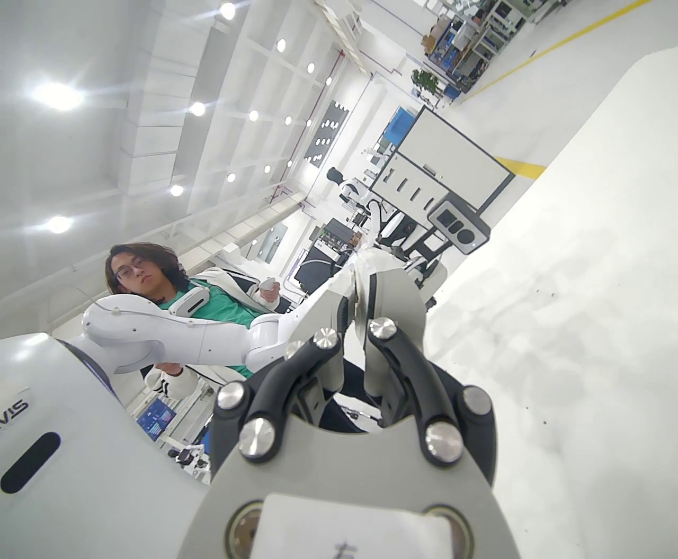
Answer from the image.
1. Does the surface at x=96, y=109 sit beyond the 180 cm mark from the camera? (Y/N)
Y
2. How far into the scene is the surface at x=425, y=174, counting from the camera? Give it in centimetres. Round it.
174 cm
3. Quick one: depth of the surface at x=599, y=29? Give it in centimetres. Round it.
183 cm
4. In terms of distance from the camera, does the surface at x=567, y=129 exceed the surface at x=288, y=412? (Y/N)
Y
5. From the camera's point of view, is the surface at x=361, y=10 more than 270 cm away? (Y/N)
Y
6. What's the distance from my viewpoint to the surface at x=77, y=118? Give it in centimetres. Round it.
246 cm
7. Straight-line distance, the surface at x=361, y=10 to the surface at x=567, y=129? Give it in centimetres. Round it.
487 cm
